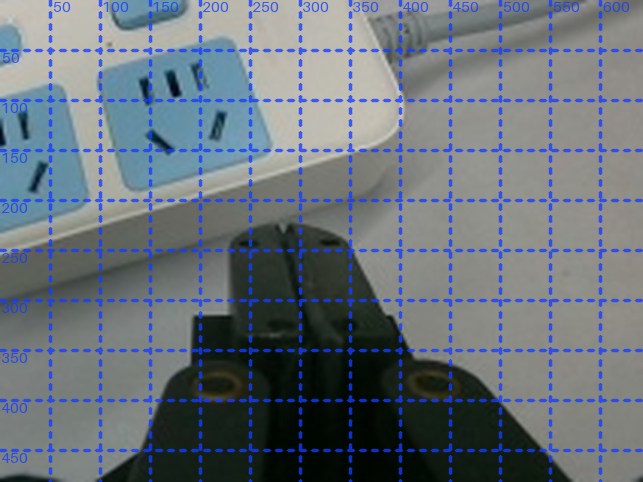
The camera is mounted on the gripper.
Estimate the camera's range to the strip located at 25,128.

~14.6 centimeters

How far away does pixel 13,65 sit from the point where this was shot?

~15.1 centimeters

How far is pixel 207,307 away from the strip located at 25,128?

~6.2 centimeters

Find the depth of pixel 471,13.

~18.6 centimeters

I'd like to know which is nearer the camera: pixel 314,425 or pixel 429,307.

Pixel 314,425

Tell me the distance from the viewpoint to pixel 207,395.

~7.0 centimeters

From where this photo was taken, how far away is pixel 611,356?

~17.3 centimeters

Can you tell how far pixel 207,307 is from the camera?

~16.6 centimeters

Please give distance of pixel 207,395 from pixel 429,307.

~11.0 centimeters

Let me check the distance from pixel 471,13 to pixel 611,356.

~9.6 centimeters

